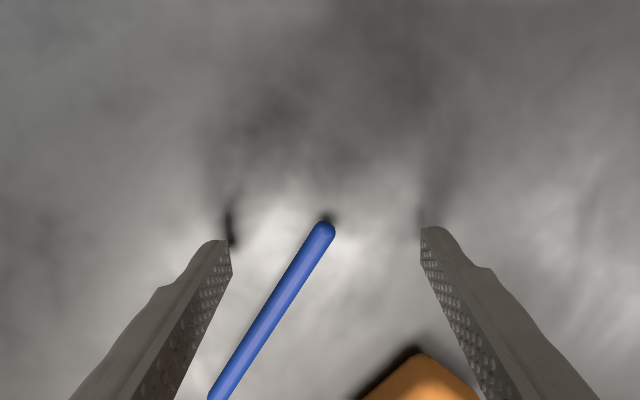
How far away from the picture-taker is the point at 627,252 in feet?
0.58

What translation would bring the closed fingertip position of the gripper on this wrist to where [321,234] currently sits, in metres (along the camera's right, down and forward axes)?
(-0.001, -0.007, -0.001)

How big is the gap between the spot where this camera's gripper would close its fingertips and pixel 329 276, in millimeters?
21

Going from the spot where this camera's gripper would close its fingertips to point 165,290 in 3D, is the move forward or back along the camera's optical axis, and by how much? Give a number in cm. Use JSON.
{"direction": "back", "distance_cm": 4.0}

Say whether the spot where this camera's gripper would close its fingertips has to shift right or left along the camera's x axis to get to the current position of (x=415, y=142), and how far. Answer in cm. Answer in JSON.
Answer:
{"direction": "right", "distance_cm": 3.8}

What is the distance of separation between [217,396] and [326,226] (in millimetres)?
105

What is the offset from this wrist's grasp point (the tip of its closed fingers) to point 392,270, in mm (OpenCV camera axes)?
(32, 11, 14)

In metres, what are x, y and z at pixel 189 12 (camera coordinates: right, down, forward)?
(-0.050, -0.072, 0.149)

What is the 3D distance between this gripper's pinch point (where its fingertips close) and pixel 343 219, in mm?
17

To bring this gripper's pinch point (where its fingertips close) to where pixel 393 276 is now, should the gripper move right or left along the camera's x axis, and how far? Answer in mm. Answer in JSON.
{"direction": "right", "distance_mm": 32}

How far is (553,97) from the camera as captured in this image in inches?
6.15

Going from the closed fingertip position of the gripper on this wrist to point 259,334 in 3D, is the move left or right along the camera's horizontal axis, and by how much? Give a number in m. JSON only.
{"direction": "left", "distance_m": 0.030}

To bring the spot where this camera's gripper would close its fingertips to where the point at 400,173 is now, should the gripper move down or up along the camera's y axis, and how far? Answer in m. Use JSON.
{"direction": "up", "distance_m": 0.033}

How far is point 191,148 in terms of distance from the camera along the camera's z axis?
16.5 centimetres

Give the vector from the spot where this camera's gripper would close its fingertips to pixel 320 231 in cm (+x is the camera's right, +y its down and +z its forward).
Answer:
(-0.2, -0.9, -0.1)

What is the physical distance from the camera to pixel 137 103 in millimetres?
160

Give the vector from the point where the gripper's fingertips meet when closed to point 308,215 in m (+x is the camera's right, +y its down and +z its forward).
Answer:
(-0.007, -0.015, 0.007)

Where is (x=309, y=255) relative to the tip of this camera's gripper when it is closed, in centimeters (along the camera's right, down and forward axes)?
(-0.6, 0.2, 0.2)
